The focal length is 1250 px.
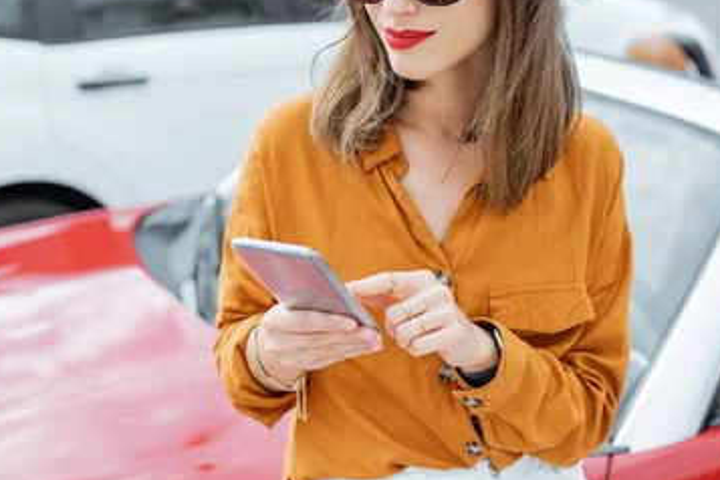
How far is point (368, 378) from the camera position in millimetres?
1466

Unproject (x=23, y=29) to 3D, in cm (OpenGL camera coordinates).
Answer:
(-118, 74, -435)

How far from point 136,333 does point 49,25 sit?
2.35 metres

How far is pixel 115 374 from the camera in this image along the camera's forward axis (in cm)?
220

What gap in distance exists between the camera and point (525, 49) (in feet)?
4.83

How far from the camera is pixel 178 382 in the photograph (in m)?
2.16

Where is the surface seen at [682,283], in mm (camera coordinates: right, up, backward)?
(551, -74, -2133)

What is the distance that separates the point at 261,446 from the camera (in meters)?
1.97

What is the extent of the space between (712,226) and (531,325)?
2.78 ft

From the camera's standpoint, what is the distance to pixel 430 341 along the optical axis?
129cm

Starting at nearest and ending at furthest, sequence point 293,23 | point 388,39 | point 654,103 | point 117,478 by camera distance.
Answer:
point 388,39 → point 117,478 → point 654,103 → point 293,23

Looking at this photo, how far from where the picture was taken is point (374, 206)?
1.45m

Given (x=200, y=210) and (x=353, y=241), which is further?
(x=200, y=210)

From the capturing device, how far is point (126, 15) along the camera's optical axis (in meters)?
4.54

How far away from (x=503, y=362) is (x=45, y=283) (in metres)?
1.50

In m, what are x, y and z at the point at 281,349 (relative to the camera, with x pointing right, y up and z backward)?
(-0.08, -0.12, -1.33)

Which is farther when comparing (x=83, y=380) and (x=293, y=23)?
(x=293, y=23)

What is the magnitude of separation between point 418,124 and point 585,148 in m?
0.20

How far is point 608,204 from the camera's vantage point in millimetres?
1489

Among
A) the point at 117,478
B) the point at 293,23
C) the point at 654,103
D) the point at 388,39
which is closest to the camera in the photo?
the point at 388,39

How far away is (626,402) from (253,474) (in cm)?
61

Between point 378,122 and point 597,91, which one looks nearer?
point 378,122

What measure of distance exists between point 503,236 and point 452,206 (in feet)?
0.25
